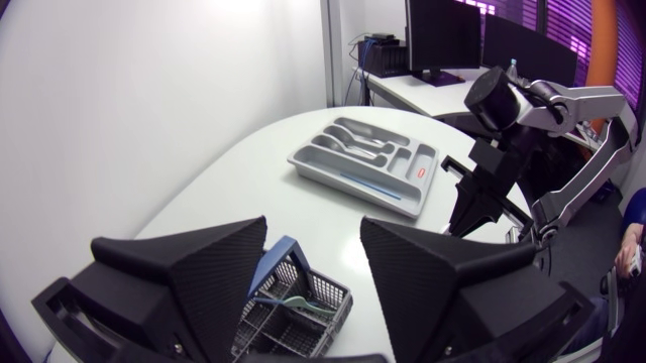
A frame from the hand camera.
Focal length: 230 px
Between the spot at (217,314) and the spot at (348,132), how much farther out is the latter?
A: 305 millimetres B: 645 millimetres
B: 645 millimetres
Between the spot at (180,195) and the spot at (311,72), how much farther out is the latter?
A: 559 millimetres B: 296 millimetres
A: 559 millimetres
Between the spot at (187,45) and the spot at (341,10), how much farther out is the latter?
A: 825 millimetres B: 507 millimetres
A: 825 millimetres
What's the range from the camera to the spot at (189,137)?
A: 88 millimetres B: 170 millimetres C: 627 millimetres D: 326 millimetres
C: 627 millimetres
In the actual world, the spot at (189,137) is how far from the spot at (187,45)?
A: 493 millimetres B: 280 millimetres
B: 280 millimetres
